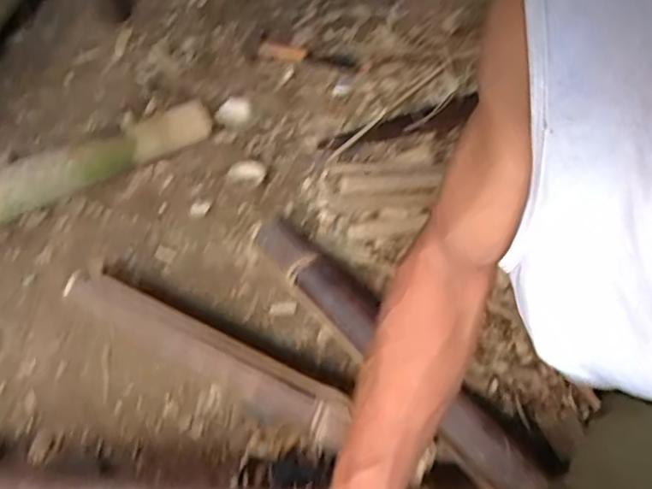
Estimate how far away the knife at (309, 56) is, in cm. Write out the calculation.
Edges: (258, 47), (358, 66)
Physical span across the view ≈ 19.7 cm
Span in pixels = √((358 - 258)² + (66 - 47)²) = 102 px
Focal length ≈ 600 px
Distance = focal length × physical span / span in pixels = 600 × 19.7 / 102 = 115.9 cm
